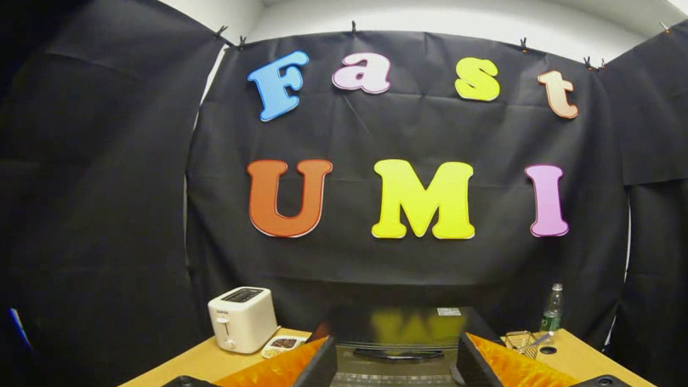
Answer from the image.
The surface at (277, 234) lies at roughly 85.3 cm from the camera.
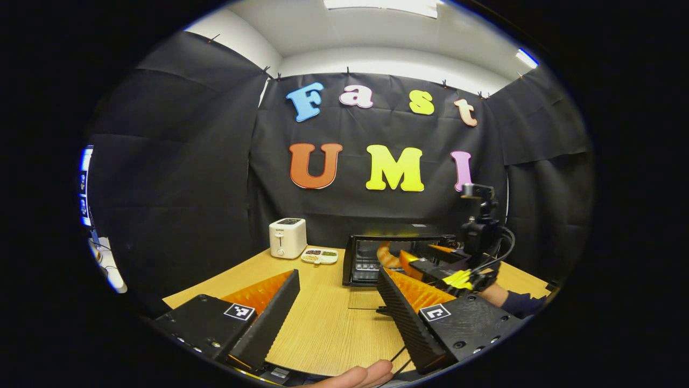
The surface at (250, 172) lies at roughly 90.9 cm from the camera.
